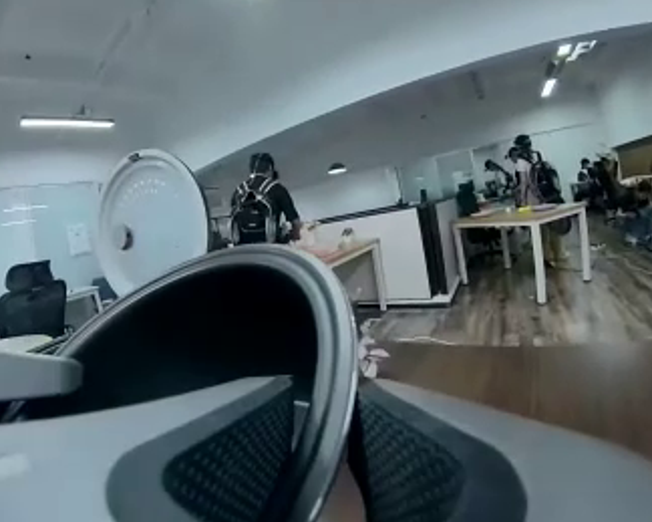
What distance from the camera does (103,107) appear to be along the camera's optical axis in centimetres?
394.7

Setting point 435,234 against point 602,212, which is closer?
point 435,234

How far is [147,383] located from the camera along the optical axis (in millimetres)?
183

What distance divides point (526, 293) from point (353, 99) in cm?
250.5

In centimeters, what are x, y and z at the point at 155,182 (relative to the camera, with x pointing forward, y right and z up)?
(44.5, -27.7, 12.3)

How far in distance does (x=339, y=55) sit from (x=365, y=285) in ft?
7.792

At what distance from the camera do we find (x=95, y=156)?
4.158m

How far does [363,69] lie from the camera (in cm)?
263.8

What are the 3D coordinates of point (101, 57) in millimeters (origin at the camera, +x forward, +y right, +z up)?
(2906, -2950, 2570)

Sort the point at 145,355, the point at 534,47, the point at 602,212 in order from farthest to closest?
the point at 602,212
the point at 534,47
the point at 145,355

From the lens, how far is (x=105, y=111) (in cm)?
404.0

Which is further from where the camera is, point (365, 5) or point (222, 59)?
point (222, 59)

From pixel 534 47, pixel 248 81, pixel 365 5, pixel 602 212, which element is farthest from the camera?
pixel 602 212

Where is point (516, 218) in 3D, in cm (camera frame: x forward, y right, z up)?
(240.8, 167.5, 34.5)

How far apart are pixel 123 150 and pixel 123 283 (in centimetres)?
551.9

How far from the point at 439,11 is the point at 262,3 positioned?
6.589 feet

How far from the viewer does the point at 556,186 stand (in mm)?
2961

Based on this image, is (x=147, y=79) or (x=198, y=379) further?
(x=147, y=79)

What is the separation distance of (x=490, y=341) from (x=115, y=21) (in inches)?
189.18

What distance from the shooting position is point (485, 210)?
3.475m

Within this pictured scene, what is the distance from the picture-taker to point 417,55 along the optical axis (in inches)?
92.28

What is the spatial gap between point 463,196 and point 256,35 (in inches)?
131.67

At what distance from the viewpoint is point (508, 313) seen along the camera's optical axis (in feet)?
7.408
